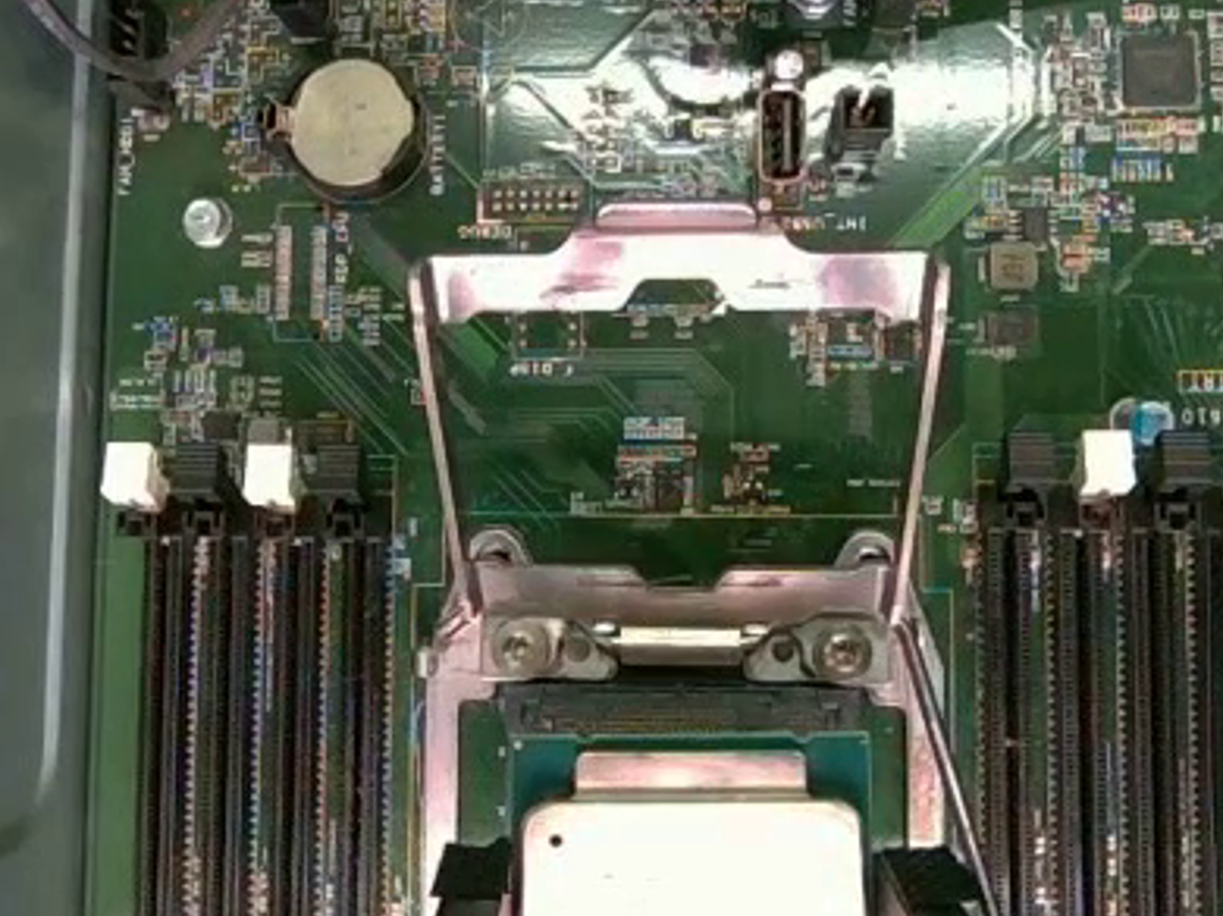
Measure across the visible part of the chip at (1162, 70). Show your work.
Real span ≈ 1.2 cm
Edge pixels: (1121, 70), (1199, 70)
Span in pixels = 1199 - 1121 = 78 px
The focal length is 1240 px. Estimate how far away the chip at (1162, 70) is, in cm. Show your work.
Depth = focal length * real span / span in pixels = 1240 * 1.2 / 78 = 19.1 cm
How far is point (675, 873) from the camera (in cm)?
14.8
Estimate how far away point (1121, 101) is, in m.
0.187
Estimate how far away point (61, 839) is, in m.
0.183
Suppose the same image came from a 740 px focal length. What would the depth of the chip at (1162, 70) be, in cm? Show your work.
Depth = focal length * real span / span in pixels = 740 * 1.2 / 78 = 11.4 cm
